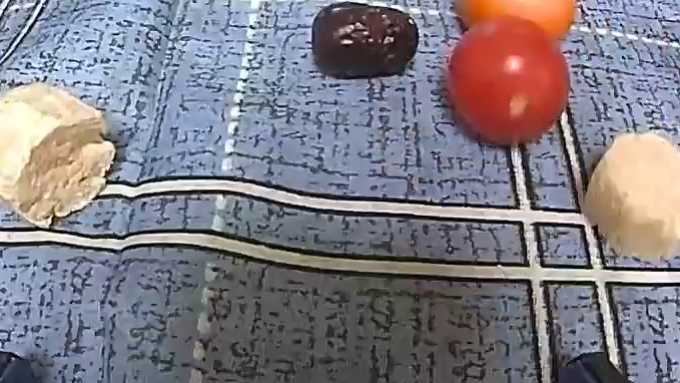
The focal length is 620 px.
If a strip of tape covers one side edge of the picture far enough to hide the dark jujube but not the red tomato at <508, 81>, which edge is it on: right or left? left
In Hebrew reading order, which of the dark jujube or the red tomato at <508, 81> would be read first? the red tomato
